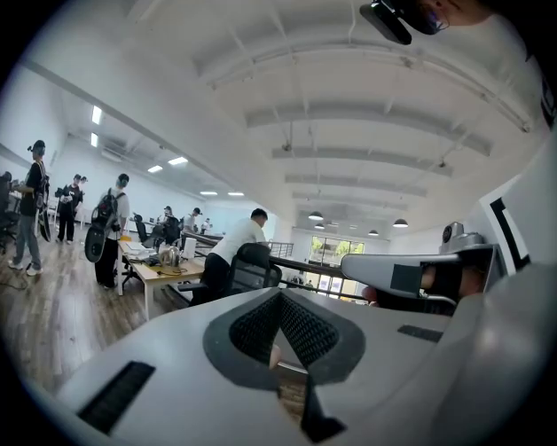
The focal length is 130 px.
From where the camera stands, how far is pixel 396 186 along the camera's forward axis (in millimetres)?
3895

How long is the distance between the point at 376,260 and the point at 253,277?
1061mm

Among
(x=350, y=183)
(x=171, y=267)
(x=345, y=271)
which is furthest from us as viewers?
(x=350, y=183)

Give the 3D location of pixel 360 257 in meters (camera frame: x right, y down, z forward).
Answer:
(0.073, 0.031, 0.107)

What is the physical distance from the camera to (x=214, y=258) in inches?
43.95

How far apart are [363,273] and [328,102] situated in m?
2.926

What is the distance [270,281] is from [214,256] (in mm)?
570

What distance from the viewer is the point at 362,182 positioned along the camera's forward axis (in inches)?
168.69

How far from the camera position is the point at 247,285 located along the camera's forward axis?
1020mm

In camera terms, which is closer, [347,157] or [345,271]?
[345,271]

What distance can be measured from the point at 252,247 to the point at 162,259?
31.42 inches

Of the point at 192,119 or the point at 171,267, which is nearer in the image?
the point at 171,267

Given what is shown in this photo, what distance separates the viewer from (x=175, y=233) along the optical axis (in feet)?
6.495

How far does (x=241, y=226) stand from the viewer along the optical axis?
55.40 inches

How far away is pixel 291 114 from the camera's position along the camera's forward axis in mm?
2191

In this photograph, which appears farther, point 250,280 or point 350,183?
point 350,183

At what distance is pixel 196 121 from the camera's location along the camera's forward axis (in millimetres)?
1558

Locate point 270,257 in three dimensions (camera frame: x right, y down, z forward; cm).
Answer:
(-8.0, 37.0, 140.0)

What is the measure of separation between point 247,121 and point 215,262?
294.5cm

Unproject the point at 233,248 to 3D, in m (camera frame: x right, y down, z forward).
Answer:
(-0.426, 0.246, 1.227)

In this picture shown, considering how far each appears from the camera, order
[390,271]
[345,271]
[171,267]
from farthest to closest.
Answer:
[171,267] > [345,271] > [390,271]

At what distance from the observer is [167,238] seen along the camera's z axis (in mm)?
2021

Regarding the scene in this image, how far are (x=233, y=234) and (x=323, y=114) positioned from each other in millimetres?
2590
